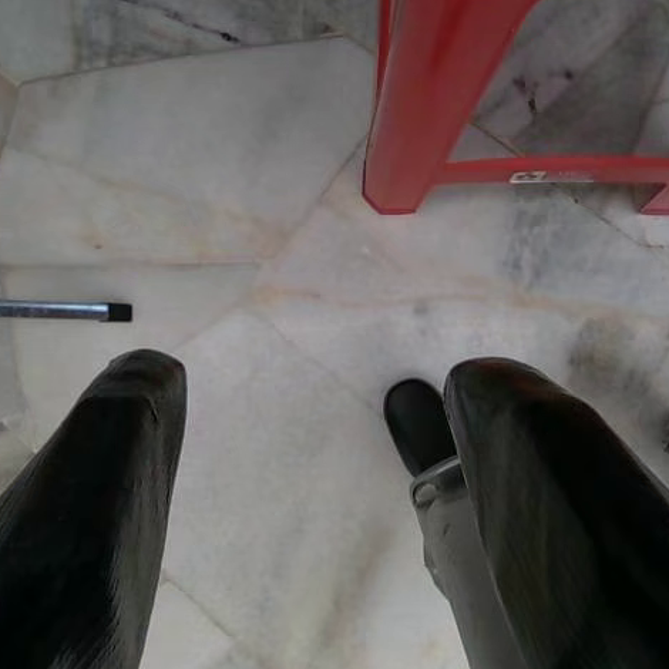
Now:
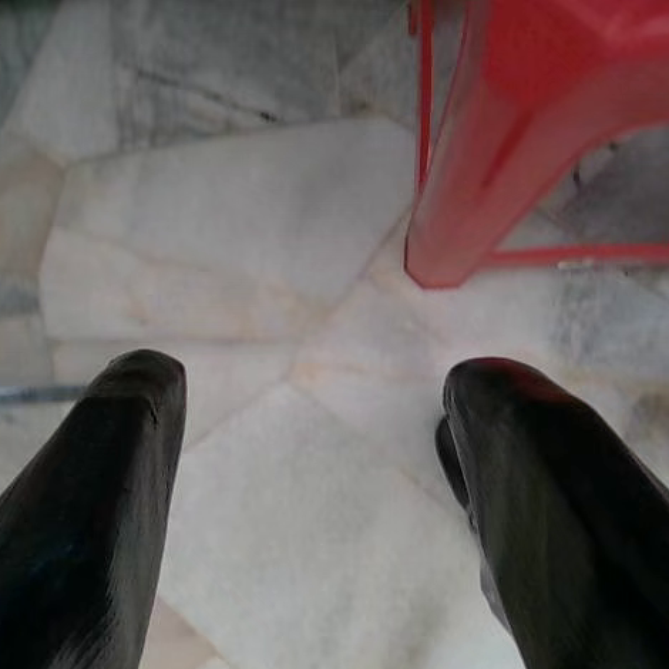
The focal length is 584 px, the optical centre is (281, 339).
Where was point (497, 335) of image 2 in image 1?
[451, 260]
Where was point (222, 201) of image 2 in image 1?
[181, 123]
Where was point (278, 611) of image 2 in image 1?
[230, 535]
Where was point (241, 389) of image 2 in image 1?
[197, 314]
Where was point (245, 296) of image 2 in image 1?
[203, 221]
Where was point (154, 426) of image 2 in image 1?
on the gripper
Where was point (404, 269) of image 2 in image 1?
[362, 194]
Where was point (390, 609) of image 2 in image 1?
[341, 531]
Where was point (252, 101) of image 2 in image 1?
[214, 21]
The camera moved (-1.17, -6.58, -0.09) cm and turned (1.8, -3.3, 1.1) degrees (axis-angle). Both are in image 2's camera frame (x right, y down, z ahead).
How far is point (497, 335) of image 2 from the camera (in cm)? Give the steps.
In image 1: (451, 260)
Lens distortion: small
With the camera's turn undone = (451, 260) rotated by (-1.8, 3.3, -1.1) degrees = (486, 274)
Disparity in y = 274 - 335 = -61 px
Pixels from centre = 274 - 339 = -65 px
Depth = (focal length · move down - pixels from centre · move ahead) / disparity = (584 · (-6.58) - (-65) · (-0.09)) / (-61) = (-3842.72 - 5.85) / (-61) = -3848.57 / (-61) = 63.1 cm
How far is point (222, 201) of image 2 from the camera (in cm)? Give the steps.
In image 1: (181, 123)
Lens distortion: small
With the camera's turn undone = (181, 123) rotated by (-1.8, 3.3, -1.1) degrees = (212, 147)
Disparity in y = 147 - 201 = -54 px
Pixels from centre = 147 - 339 = -192 px
Depth = (focal length · move down - pixels from centre · move ahead) / disparity = (584 · (-6.58) - (-192) · (-0.09)) / (-54) = (-3842.72 - 17.28) / (-54) = -3860 / (-54) = 71.5 cm
